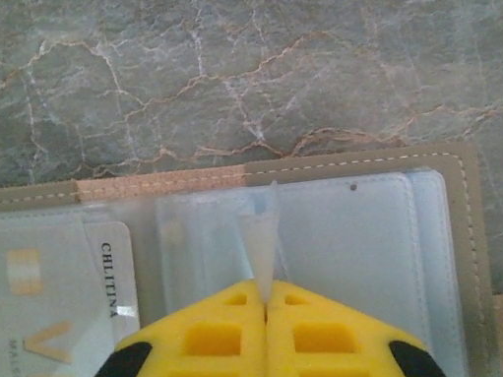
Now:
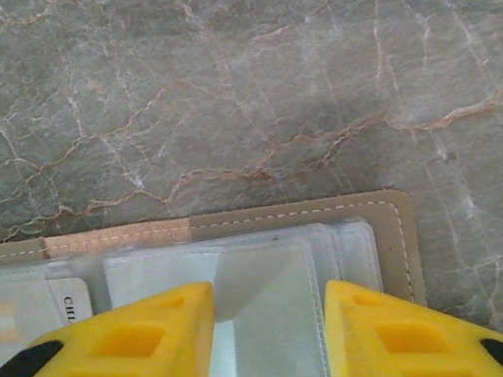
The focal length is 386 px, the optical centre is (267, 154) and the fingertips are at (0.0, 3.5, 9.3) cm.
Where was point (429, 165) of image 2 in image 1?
out of view
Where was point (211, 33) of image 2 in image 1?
out of view
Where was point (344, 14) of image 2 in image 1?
out of view
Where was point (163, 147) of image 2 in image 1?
[294, 99]
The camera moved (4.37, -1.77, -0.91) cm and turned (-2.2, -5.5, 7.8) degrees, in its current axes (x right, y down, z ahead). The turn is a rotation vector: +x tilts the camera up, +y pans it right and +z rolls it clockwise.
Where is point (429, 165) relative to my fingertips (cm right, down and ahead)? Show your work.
Match in image 1: out of view, so can't triangulate
Depth ≈ 9.9 cm
Right of the camera = (x − centre x) × depth / focal length = (429 − 267) × 9.9 / 386 = 4.2 cm
Down from the camera = (y − centre y) × depth / focal length = (165 − 154) × 9.9 / 386 = 0.3 cm
Offset = (right, down, depth) − fingertips = (4.2, 0.3, 9.9) − (0.0, 3.5, 9.3) = (4.2, -3.2, 0.6) cm
Between the fingers? no
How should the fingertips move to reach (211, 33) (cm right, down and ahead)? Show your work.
Match in image 1: out of view, so can't triangulate
Depth ≈ 10.5 cm
Right of the camera = (x − centre x) × depth / focal length = (211 − 267) × 10.5 / 386 = -1.5 cm
Down from the camera = (y − centre y) × depth / focal length = (33 − 154) × 10.5 / 386 = -3.3 cm
Offset = (right, down, depth) − fingertips = (-1.5, -3.3, 10.5) − (0.0, 3.5, 9.3) = (-1.5, -6.8, 1.2) cm
Between the fingers? no
